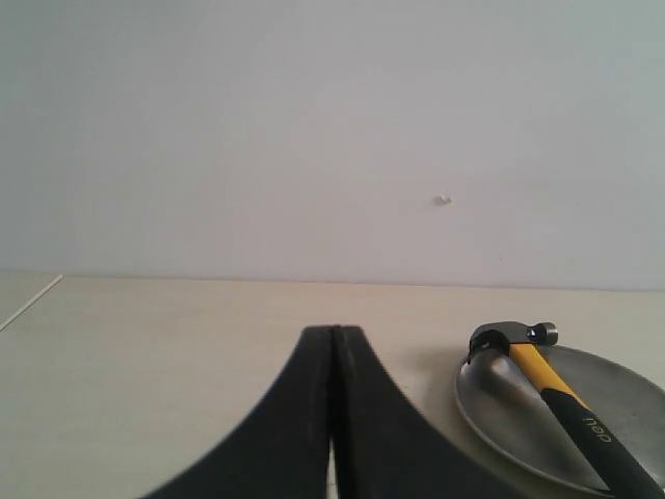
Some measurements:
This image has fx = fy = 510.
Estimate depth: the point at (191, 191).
64.3cm
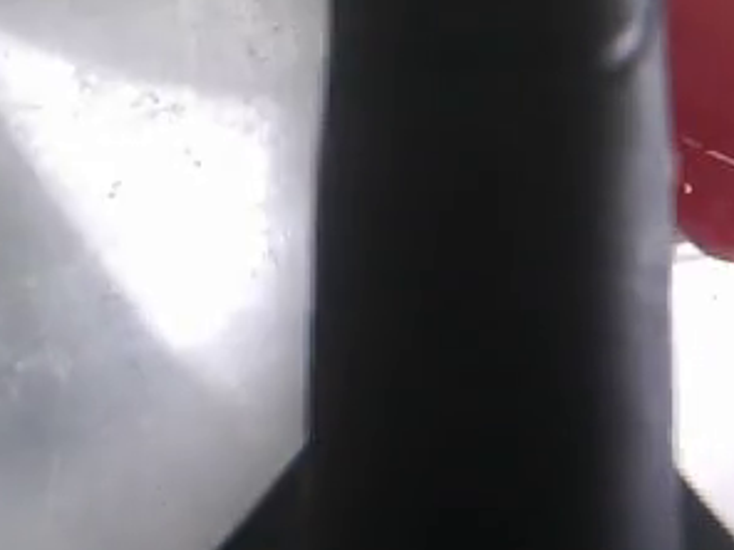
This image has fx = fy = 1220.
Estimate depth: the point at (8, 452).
18.2cm
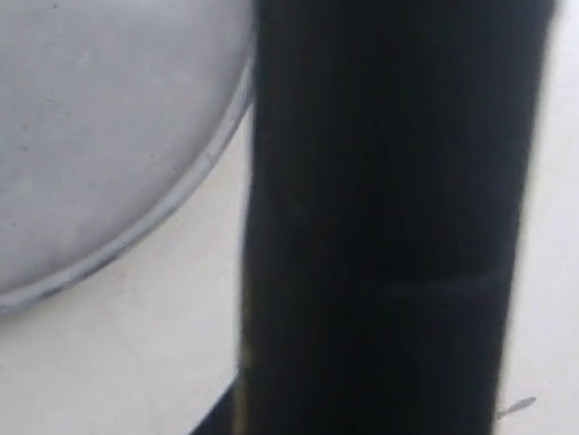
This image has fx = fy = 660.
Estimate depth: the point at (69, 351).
18.9cm
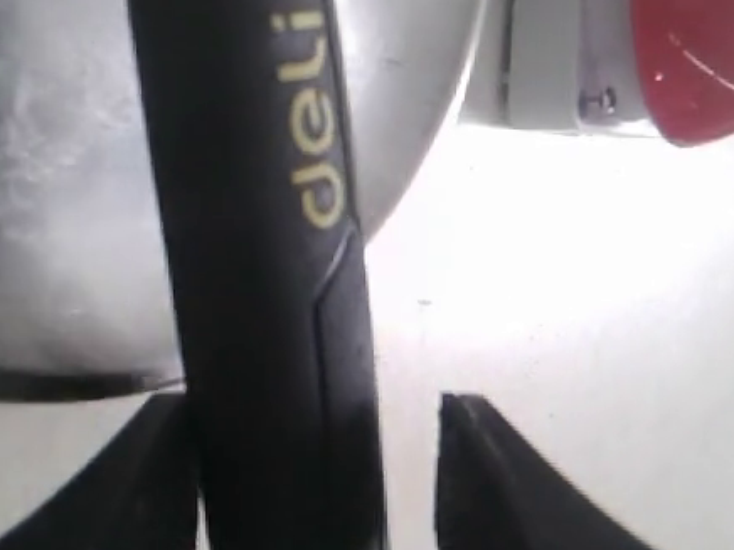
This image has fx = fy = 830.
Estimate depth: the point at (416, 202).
21.3cm
